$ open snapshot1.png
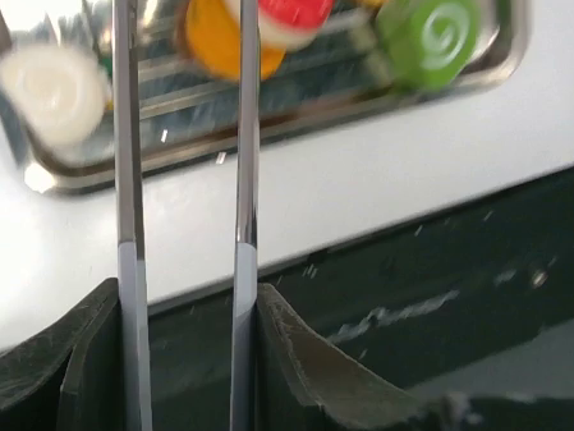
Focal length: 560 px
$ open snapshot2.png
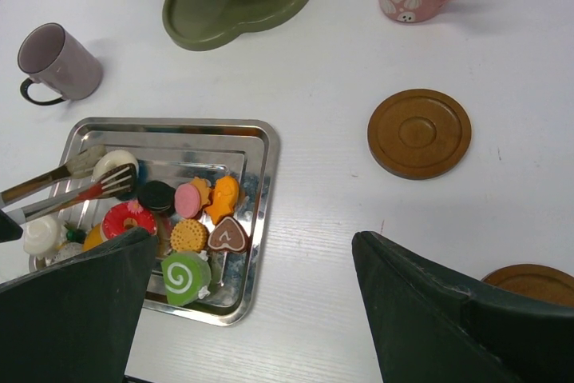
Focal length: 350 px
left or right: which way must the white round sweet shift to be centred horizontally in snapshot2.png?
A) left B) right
B)

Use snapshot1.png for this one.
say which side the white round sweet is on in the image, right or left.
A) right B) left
B)

